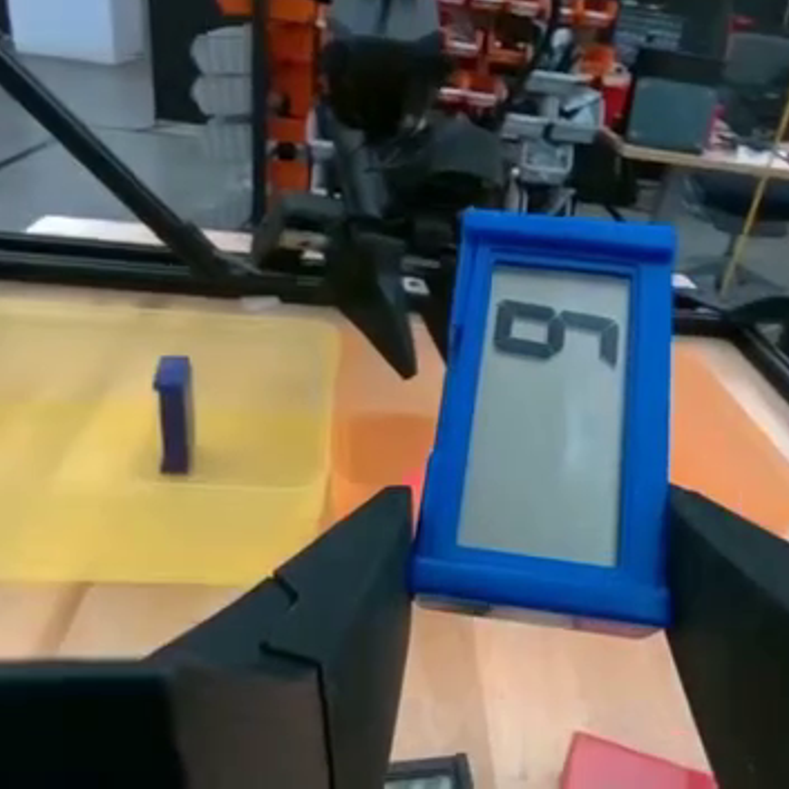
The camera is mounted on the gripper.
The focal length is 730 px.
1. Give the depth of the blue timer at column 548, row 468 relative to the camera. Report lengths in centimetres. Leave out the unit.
10.0
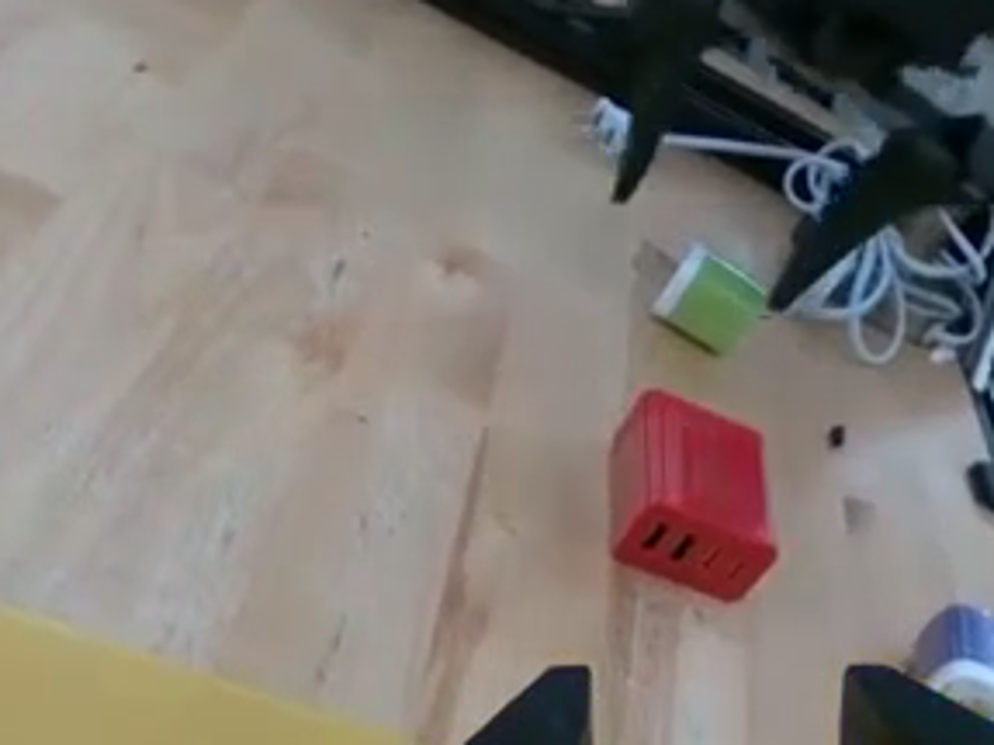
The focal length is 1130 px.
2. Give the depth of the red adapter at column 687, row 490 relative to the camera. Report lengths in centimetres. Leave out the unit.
33.4
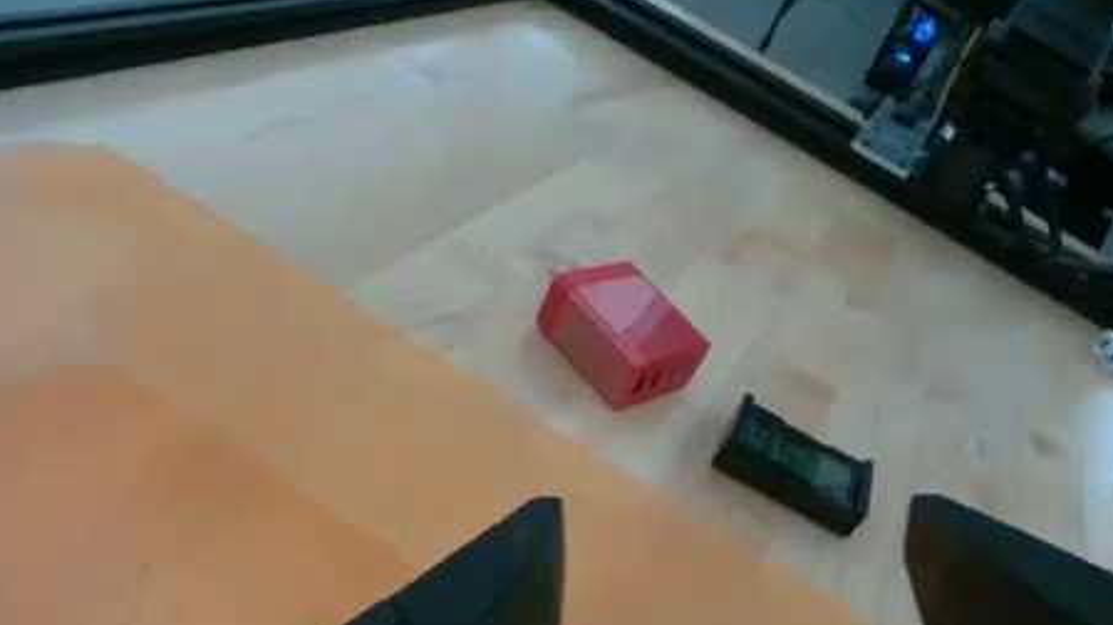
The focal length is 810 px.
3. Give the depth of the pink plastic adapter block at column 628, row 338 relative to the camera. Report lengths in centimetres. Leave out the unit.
31.2
